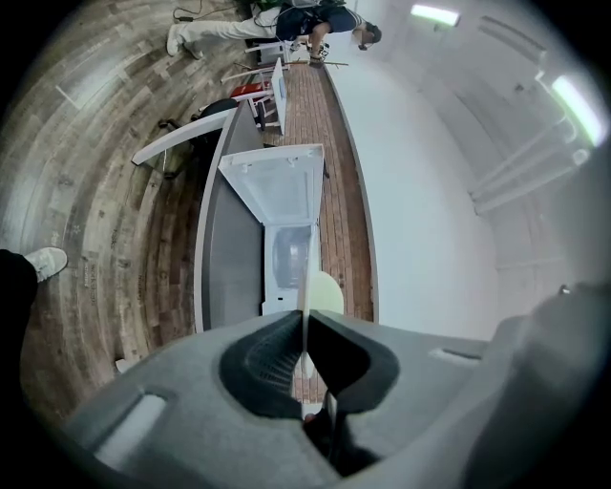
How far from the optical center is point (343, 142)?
131.4 centimetres

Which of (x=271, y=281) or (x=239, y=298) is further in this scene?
(x=271, y=281)

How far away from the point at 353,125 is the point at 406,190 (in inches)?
34.27

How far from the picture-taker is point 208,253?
29.3 cm

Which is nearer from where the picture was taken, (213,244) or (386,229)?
(213,244)

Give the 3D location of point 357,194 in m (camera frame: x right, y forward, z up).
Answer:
(0.446, 1.188, 0.427)

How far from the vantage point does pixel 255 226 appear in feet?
1.853

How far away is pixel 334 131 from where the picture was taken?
4.441 ft

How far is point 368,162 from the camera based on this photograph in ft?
3.657

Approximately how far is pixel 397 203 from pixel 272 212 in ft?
3.358

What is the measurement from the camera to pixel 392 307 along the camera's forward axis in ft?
2.937

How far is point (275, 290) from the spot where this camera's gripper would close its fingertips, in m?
0.517

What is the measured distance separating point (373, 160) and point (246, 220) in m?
1.217

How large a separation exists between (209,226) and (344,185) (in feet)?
3.823

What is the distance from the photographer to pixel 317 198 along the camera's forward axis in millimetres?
427

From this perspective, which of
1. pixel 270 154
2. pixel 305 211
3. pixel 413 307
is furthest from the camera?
pixel 413 307

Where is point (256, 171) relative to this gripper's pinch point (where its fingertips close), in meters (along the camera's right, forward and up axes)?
(-0.126, 0.197, 0.221)

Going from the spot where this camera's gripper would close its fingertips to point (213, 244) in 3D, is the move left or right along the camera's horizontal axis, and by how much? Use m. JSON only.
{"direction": "left", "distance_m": 0.226}

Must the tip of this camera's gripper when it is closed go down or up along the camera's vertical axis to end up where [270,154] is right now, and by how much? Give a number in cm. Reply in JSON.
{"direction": "up", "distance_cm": 24.2}

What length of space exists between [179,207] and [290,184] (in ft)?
3.628

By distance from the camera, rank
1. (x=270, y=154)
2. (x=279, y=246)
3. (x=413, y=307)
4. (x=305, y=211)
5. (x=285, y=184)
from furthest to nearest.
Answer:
1. (x=413, y=307)
2. (x=279, y=246)
3. (x=305, y=211)
4. (x=285, y=184)
5. (x=270, y=154)

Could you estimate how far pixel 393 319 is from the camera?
0.879 m

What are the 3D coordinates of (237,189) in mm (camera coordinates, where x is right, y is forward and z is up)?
(-196, 372, 152)

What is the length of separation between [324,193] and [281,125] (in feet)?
3.037

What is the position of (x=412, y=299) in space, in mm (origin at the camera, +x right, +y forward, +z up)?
(793, 893, -422)

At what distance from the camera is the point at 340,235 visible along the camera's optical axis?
112.2 centimetres

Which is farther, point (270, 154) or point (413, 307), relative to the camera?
point (413, 307)
